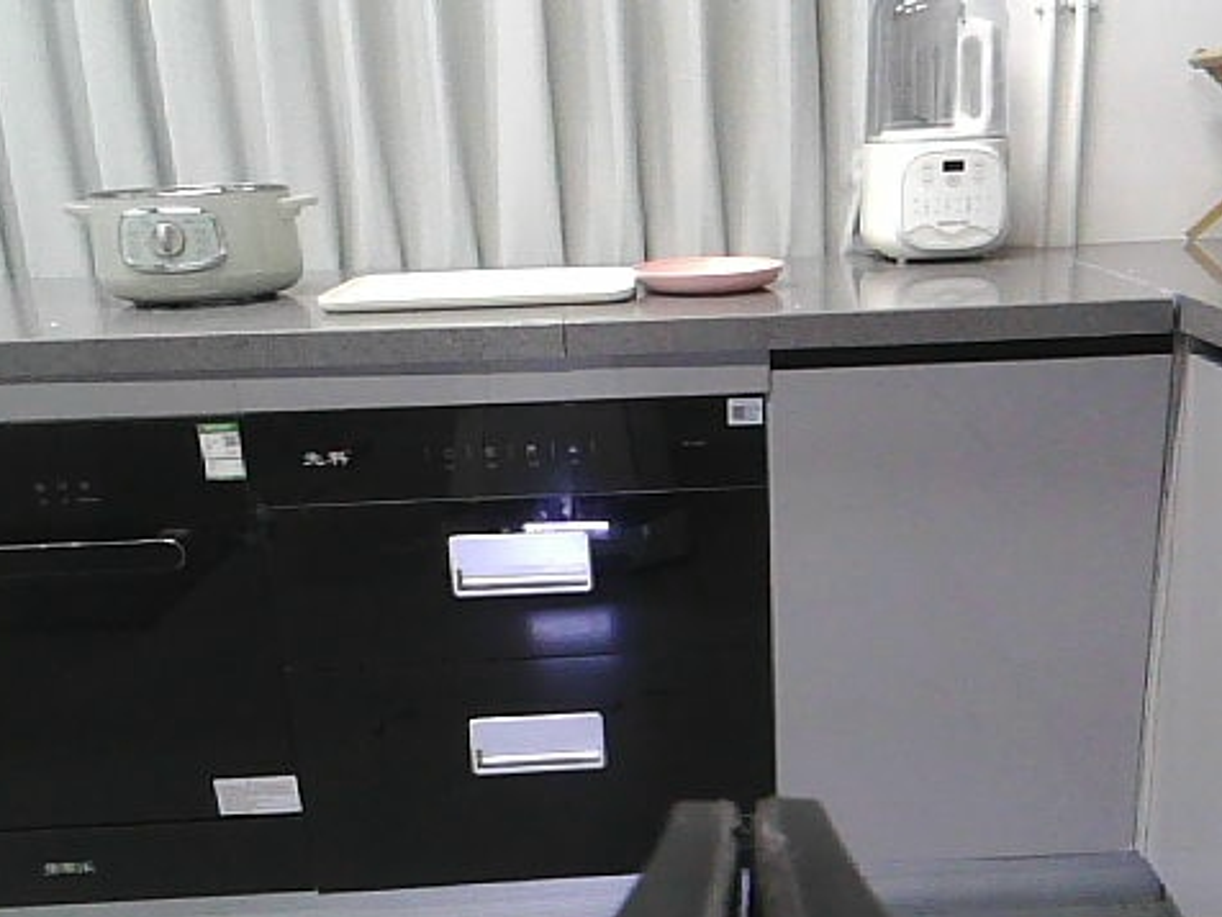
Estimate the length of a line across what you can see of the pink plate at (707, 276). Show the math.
True span ≈ 17.4 cm
Edges: (637, 276), (776, 276)
Span in the image = 776 - 637 = 139 px
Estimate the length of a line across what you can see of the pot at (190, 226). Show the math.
True span ≈ 13.6 cm
Edges: (188, 185), (195, 300)
Span in the image = √((195 - 188)² + (300 - 185)²) = 115 px
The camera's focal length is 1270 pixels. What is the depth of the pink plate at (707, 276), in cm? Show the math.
Distance = focal length × true span / span in the image = 1270 × 17.4 / 139 = 159.0 cm
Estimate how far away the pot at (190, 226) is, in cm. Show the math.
Distance = focal length × true span / span in the image = 1270 × 13.6 / 115 = 150.2 cm
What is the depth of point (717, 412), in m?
1.456
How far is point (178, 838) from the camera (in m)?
1.615
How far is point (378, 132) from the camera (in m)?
1.931
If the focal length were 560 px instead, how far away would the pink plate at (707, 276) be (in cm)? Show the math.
Distance = focal length × true span / span in the image = 560 × 17.4 / 139 = 70.1 cm
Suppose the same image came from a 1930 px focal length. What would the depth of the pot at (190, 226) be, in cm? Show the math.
Distance = focal length × true span / span in the image = 1930 × 13.6 / 115 = 228.2 cm
